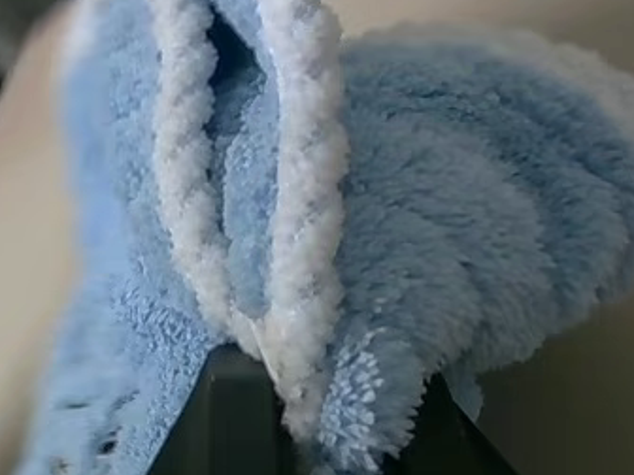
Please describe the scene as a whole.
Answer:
A soft, fluffy blue cloth with thick white borders fills much of the view, gathered into folds near the dark gripper fingers at the bottom. Behind it is a plain beige or tan surface. Parts of the picture, particularly towards the left, are blurred.
Depth estimate for the spot at pixel (506,310), please.
Answer:
Looks like 8.2 cm.
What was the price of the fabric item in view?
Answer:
The photo cannot show its price.
Can you measure the spot at pixel (165,404) to the edging at (287,161)?
Answer:
They're about 4.1 cm apart.
Checking: how far is the edging at (287,161) from my camera right now?
Answer:
Roughly 7.5 cm from the viewpoint.
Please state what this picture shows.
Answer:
The picture shows a close view of a fluffy blue cloth with white edging, bunched up at a pair of dark gripper fingers.
From where this photo was taken, how far away is the spot at pixel (165,404)?
Answer:
Roughly 9.6 cm from the viewpoint.
